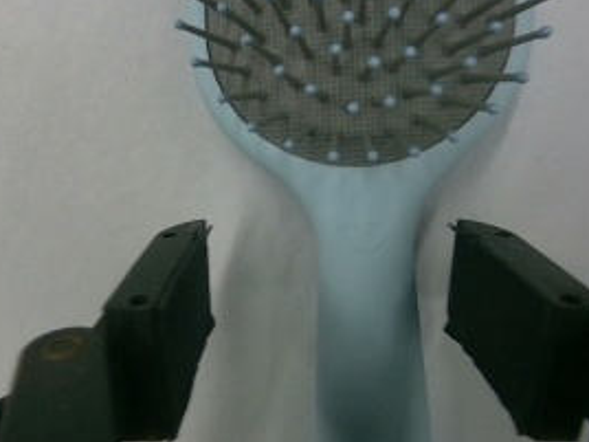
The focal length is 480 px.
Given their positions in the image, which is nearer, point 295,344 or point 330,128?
point 330,128

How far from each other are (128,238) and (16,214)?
0.033 metres

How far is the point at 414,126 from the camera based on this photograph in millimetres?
86

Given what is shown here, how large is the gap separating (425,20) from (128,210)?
0.282 ft

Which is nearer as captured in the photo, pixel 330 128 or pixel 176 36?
pixel 330 128

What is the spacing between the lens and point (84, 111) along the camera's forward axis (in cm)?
12.6

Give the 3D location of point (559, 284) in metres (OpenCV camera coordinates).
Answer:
(0.040, 0.010, 0.071)

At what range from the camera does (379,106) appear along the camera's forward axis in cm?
8.6

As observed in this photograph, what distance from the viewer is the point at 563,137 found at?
11.5cm

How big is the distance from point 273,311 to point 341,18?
7.3 centimetres

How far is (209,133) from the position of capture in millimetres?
123

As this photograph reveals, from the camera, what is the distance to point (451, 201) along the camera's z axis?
0.388 feet

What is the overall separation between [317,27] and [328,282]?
4.6 cm

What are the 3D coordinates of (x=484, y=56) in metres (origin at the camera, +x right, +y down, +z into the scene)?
(0.033, -0.029, 0.084)

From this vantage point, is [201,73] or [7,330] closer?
[201,73]

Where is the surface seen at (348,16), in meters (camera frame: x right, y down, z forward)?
(0.009, -0.035, 0.081)

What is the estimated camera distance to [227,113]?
89mm

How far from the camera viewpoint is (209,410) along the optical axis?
0.127 m

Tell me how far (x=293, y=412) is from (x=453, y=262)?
6.2 cm

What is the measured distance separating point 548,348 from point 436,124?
0.041 metres

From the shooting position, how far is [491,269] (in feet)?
0.267
